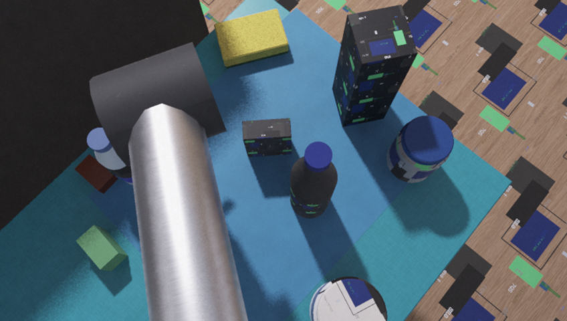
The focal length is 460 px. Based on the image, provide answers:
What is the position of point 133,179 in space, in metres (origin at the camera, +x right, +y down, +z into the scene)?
(-0.128, 0.016, 0.390)

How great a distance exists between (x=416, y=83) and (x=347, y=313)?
3.701ft

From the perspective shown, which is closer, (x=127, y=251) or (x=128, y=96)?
(x=128, y=96)

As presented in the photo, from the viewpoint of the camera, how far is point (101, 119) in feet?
1.306

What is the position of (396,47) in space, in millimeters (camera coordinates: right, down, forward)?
(136, -135, 548)

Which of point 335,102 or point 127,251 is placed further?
point 335,102

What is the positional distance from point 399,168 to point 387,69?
6.58 inches

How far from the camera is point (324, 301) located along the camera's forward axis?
1.753 feet

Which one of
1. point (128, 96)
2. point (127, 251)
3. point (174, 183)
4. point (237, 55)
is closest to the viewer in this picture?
point (174, 183)

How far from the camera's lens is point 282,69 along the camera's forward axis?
2.541 ft

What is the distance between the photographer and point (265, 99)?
75.9 centimetres

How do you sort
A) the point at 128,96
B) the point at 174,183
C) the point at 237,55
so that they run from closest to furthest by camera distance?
the point at 174,183 → the point at 128,96 → the point at 237,55

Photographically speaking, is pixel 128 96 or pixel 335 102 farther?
pixel 335 102

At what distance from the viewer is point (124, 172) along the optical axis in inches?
25.68

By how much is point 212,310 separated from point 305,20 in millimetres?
604

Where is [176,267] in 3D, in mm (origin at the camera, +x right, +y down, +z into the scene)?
(-77, 77, 330)

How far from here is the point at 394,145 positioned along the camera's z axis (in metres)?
0.663

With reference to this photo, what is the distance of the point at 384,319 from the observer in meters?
0.528

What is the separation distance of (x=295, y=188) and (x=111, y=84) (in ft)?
0.840

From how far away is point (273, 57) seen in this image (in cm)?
78.1

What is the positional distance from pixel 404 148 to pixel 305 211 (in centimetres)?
16.3

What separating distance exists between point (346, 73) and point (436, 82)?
980mm

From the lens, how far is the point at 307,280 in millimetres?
674
